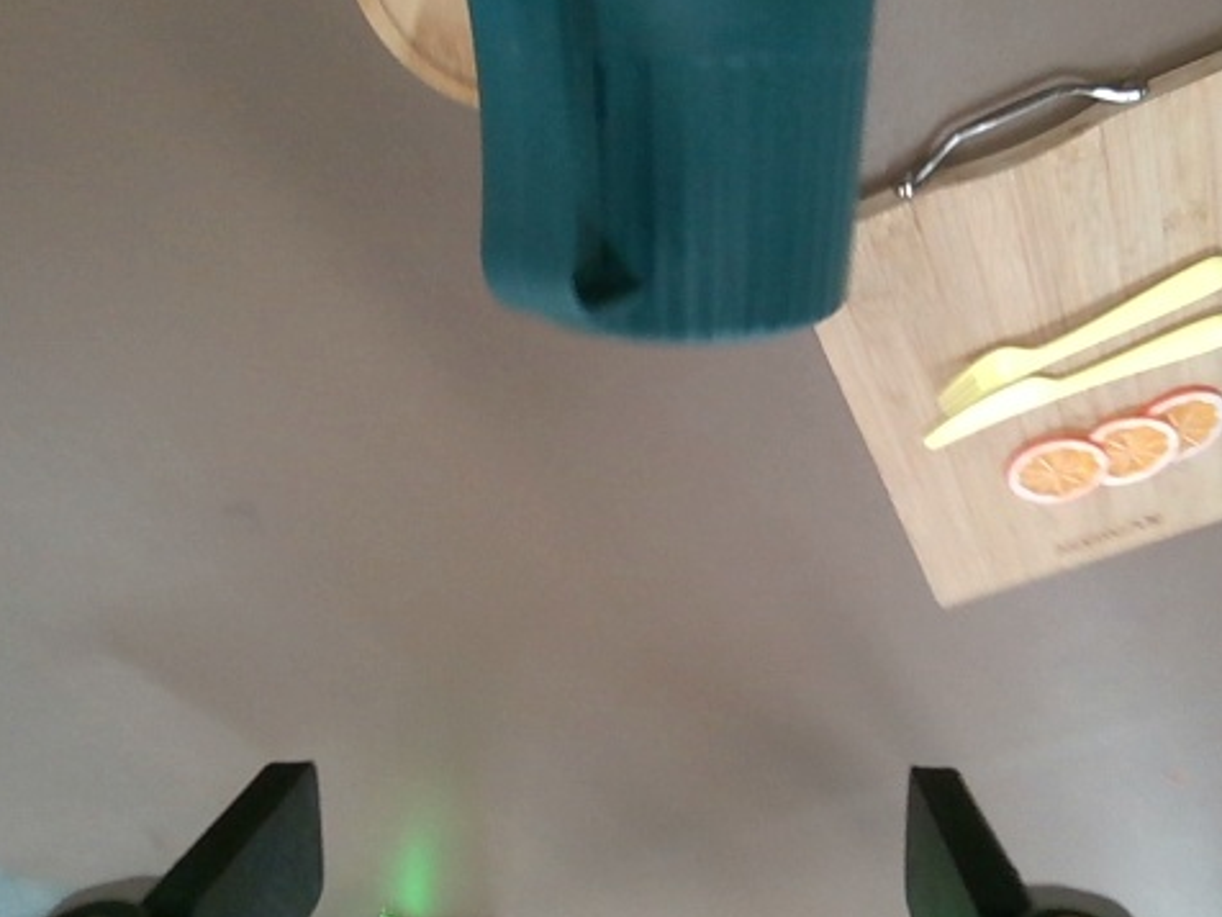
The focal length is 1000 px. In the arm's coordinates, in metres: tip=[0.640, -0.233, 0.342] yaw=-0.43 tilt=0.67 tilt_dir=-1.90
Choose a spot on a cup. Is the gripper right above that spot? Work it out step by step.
Cup: at (681, 104)
Where the gripper would land: (574, 35)
Offset right in the image ≈ 0.022 m
Offset up in the image ≈ 0.083 m (measured parallel to the ground, though from here the point appears below the landing spot)
Image right, in the arm's axes = (cos(yaw), sin(yaw)) = (cos(-0.43), sin(-0.43)) = (0.909, -0.417)
Image up, in the arm's axes = (-sin(yaw), cos(yaw)) = (0.417, 0.909)
Move = offset right × image right + offset up × image up = 0.022 × (0.909, -0.417) + 0.083 × (0.417, 0.909) = (0.055, 0.066) m
New position = tip + move = (0.640, -0.233) + (0.055, 0.066) = (0.695, -0.167) m
Distance to move = √(0.055² + 0.066²) = 0.086 m
Lined up (within 0.02 m)? 0.086 ≥ 0.02, so no
